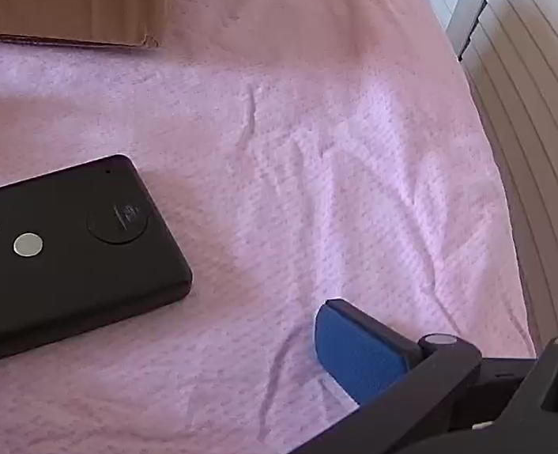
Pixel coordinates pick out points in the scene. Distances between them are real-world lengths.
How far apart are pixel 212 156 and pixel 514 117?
41.4 centimetres

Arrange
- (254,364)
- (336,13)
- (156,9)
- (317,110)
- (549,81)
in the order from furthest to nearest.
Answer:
(549,81) > (336,13) > (317,110) > (156,9) > (254,364)

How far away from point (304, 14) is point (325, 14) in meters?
0.010

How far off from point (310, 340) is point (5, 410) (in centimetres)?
8.1

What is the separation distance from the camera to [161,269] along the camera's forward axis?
0.153 metres

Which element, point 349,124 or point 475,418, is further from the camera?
point 349,124

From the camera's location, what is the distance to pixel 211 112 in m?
0.206

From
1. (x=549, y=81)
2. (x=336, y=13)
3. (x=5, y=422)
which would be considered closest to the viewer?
(x=5, y=422)

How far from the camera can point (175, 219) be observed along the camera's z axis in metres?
0.175

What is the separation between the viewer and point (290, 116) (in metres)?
0.212

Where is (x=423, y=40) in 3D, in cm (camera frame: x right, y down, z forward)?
(7.0, -8.3, 25.8)

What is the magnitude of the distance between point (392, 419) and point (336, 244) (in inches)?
4.23

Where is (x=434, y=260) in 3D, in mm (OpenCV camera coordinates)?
(49, 11, 180)

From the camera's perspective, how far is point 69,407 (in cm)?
13.3

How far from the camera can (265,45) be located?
236 millimetres

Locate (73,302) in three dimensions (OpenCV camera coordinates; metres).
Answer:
(-0.051, 0.020, 0.141)

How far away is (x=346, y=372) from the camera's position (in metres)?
0.132

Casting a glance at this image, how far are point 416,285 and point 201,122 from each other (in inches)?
3.62

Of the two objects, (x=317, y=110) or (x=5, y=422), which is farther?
(x=317, y=110)

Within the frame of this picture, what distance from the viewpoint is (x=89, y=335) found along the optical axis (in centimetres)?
14.6

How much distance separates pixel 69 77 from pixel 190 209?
0.074m

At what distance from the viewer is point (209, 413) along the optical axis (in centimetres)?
14.1

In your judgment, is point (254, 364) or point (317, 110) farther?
point (317, 110)
